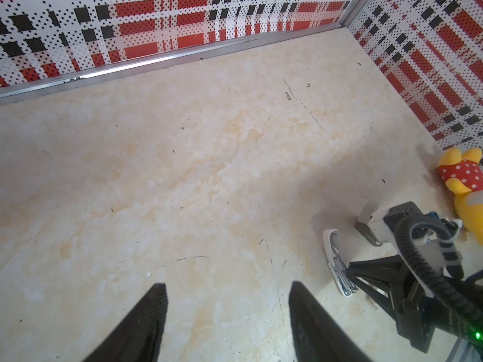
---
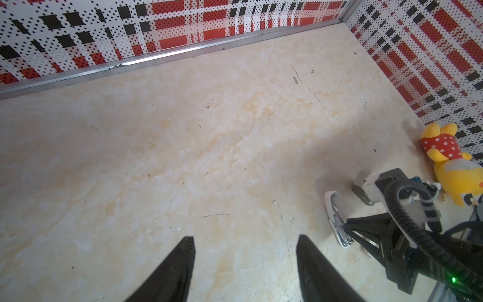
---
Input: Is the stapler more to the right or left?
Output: right
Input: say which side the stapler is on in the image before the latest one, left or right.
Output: right
